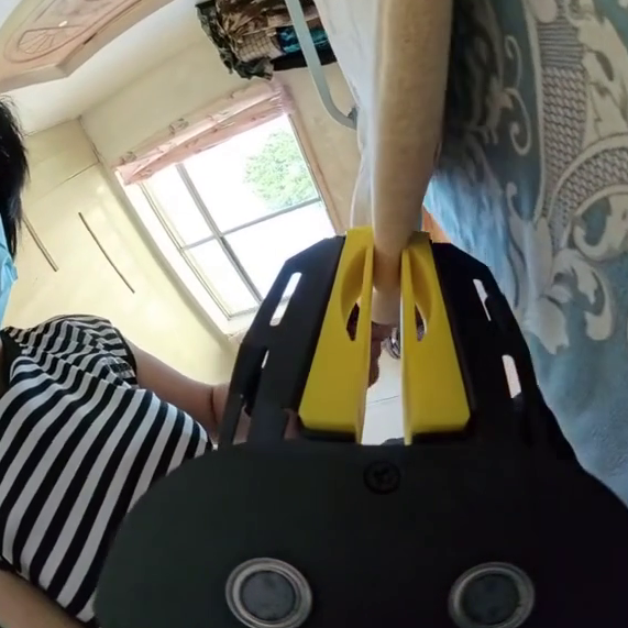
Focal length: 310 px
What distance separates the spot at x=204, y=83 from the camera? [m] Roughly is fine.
2.05m
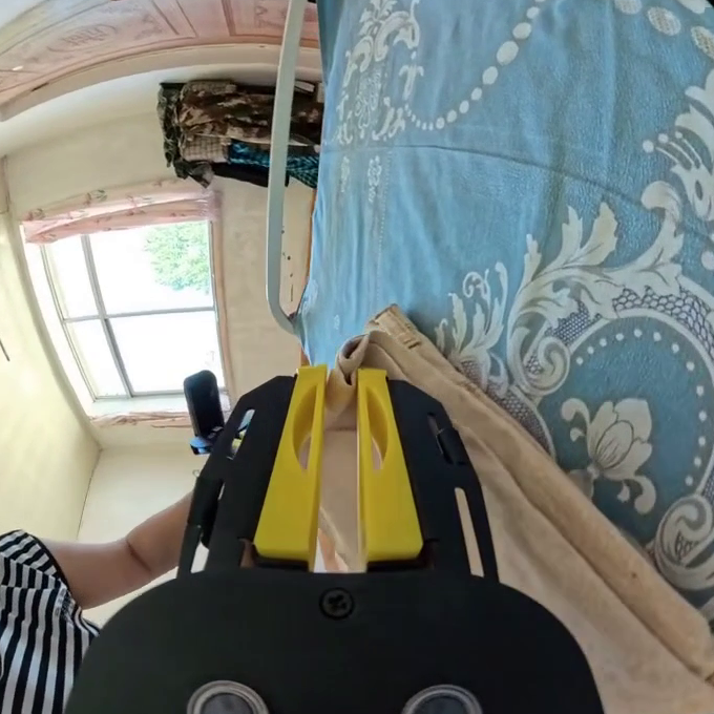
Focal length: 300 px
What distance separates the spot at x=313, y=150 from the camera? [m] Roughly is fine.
1.40m
